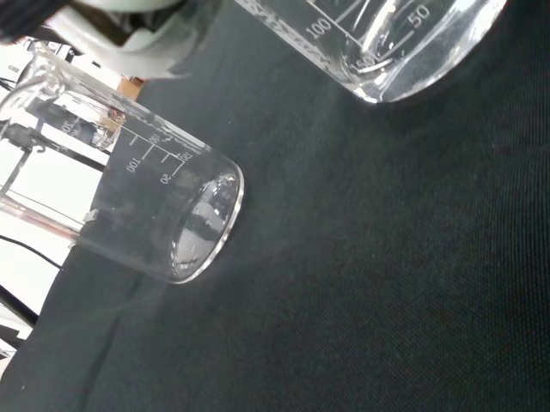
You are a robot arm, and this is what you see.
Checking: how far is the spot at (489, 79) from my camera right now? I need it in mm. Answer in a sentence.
The camera is separated from the spot at (489, 79) by 138 mm.

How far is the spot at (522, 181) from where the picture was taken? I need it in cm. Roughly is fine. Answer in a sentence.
The spot at (522, 181) appears at a camera distance of 11 cm.

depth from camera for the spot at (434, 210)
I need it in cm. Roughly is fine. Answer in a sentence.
The estimated depth of the spot at (434, 210) from the camera is 13 cm.

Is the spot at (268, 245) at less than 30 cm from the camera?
yes

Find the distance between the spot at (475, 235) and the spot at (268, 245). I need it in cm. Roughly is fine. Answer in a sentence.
The spot at (268, 245) lies at a distance from the spot at (475, 235) of about 9 cm.

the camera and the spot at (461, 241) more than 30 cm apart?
no

